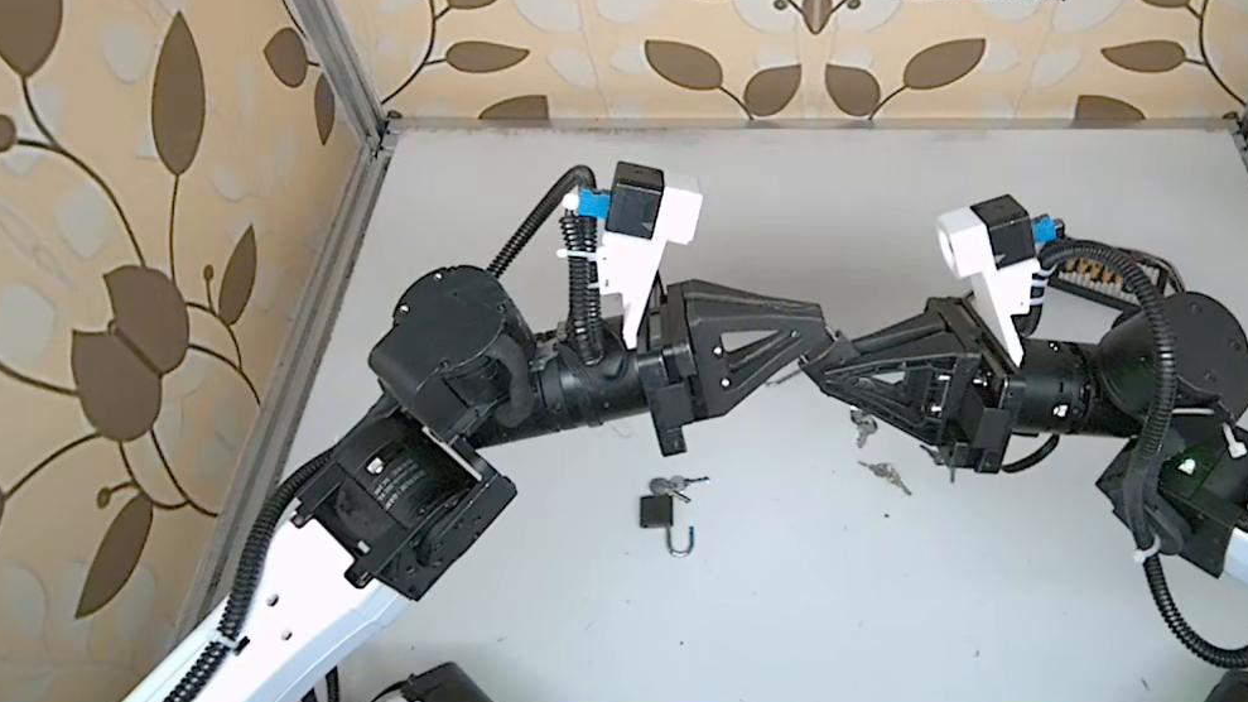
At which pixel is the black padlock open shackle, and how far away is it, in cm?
(654, 510), 89.7 cm
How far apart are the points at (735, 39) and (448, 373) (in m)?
0.792
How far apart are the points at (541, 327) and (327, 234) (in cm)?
84.7
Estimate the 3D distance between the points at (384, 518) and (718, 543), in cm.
47.2
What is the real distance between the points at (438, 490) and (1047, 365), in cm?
34.3
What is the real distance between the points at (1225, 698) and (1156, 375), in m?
0.394
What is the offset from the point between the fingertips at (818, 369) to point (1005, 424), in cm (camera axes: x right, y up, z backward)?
10.0, -2.6, 2.8
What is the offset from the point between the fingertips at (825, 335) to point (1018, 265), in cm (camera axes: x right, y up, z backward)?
10.6, 4.1, 1.9
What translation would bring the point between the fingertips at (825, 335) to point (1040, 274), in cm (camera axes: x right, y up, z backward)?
12.3, 3.5, 0.3
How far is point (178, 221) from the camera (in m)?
0.875
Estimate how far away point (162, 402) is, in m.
0.856
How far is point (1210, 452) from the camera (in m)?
0.543
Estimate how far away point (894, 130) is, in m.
1.240
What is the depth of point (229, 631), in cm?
42.9
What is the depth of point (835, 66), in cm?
120.1
